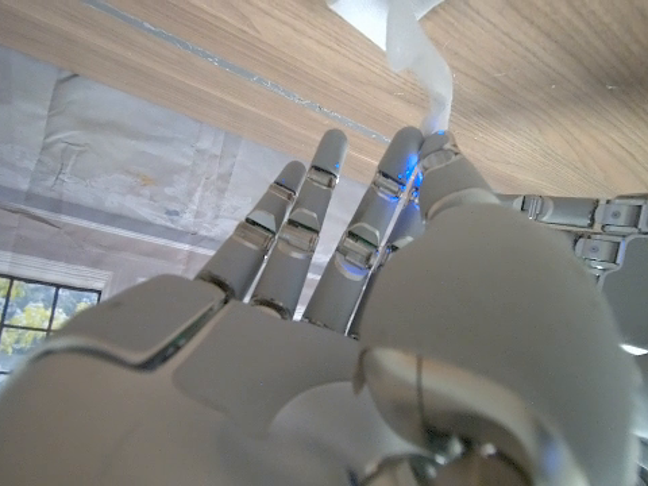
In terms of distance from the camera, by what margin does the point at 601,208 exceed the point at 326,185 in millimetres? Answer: 44
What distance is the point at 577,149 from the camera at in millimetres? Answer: 276
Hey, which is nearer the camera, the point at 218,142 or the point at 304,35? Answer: point at 304,35
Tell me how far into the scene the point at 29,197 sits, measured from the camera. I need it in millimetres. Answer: 454
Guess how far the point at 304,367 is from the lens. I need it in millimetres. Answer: 63
